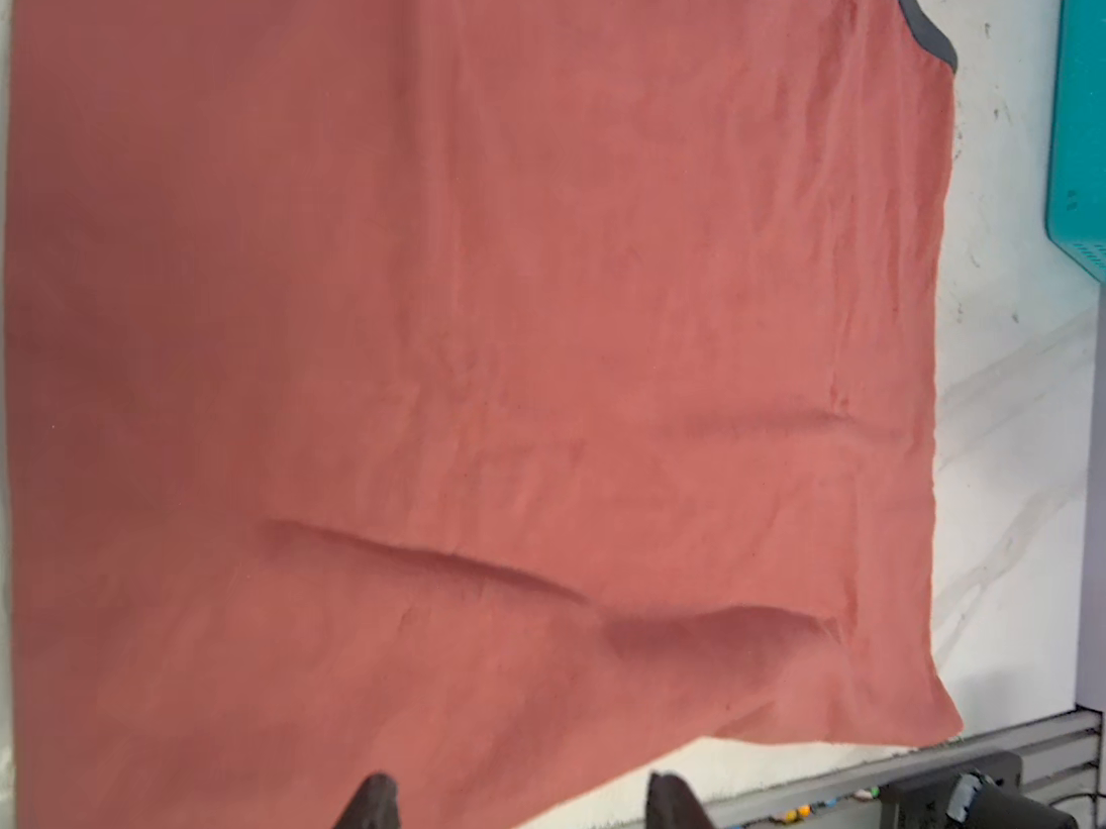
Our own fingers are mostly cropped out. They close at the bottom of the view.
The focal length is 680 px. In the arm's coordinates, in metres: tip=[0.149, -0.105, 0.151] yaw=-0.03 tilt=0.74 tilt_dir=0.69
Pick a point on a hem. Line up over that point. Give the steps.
Hem: pixel (630, 757)
Where the gripper would land: (270, 609)
Offset right in the image ≈ 0.151 m
Offset up in the image ≈ -0.085 m
Image right, in the arm's axes = (cos(yaw), sin(yaw)) = (cos(-0.03), sin(-0.03)) = (1.000, -0.030)
Image up, in the arm's axes = (-sin(yaw), cos(yaw)) = (0.030, 1.000)
Move = offset right · image right + offset up · image up = 0.151 · (1.000, -0.030) + (-0.085) · (0.030, 1.000) = (0.148, -0.090) m
New position = tip + move = (0.149, -0.105) + (0.148, -0.090) = (0.297, -0.195) m
Distance to move = √(0.148² + (-0.090)²) = 0.173 m
Already lined up (within 0.02 m)? 0.173 ≥ 0.02, so no
